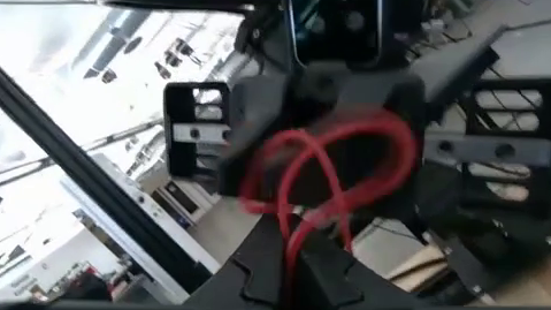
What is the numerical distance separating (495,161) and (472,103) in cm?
2.6

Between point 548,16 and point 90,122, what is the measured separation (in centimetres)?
435.8

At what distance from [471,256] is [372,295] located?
22.60 inches

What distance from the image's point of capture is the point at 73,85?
3.475 meters

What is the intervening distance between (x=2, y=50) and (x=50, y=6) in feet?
1.709

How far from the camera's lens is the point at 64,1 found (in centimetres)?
298.0

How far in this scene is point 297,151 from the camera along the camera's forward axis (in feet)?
0.390

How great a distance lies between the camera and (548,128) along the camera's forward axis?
148 mm

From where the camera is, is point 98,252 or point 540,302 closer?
point 540,302

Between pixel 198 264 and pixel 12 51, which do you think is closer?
pixel 198 264

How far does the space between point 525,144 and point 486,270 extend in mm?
447

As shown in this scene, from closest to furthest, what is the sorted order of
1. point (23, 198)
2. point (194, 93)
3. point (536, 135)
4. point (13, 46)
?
1. point (536, 135)
2. point (194, 93)
3. point (13, 46)
4. point (23, 198)

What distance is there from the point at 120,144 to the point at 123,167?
0.289m

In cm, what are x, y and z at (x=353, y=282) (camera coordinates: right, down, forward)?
(1.3, 2.2, 6.6)

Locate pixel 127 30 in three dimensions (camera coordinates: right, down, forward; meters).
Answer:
(-1.408, -1.175, 3.446)

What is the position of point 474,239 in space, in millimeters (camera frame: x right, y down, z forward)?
(270, 115, 528)

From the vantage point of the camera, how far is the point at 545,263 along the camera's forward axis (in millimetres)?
493

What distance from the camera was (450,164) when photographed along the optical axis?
16.8cm

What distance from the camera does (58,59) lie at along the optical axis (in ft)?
11.085

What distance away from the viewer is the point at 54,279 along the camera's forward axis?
431.8 cm

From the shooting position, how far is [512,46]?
3453 mm

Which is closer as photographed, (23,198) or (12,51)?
(12,51)

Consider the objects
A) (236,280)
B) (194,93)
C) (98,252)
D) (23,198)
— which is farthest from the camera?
(98,252)
